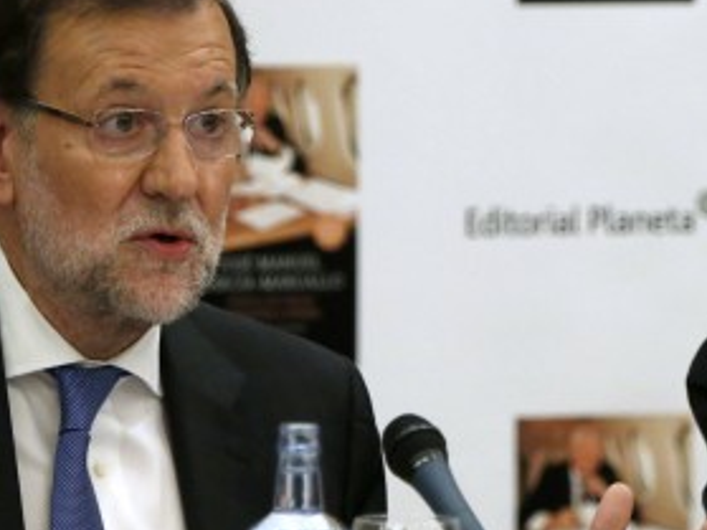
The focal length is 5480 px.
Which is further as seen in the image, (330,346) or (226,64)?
(330,346)

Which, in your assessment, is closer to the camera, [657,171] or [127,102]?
[127,102]

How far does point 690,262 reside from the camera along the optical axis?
392 inches

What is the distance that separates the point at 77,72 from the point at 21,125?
20 cm

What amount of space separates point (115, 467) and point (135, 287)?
0.85 ft

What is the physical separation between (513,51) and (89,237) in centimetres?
251

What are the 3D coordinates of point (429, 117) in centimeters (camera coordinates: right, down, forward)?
(14, -26, 985)

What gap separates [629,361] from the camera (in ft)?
32.6

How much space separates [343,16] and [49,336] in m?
2.36

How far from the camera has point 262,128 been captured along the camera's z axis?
984 centimetres

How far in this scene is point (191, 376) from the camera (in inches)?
305

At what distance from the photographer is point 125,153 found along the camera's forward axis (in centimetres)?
754

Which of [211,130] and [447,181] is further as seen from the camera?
[447,181]

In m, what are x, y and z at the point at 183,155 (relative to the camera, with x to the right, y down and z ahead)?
(-0.23, -0.15, 7.49)

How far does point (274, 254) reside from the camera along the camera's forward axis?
390 inches

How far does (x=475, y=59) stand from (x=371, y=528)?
4206mm

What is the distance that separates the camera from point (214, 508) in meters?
7.50

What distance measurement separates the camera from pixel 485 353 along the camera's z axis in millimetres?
9926

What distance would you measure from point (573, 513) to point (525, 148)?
69 centimetres

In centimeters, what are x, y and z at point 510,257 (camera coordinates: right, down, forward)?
(28, -1, 990)

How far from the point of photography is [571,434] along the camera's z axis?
9.95 m
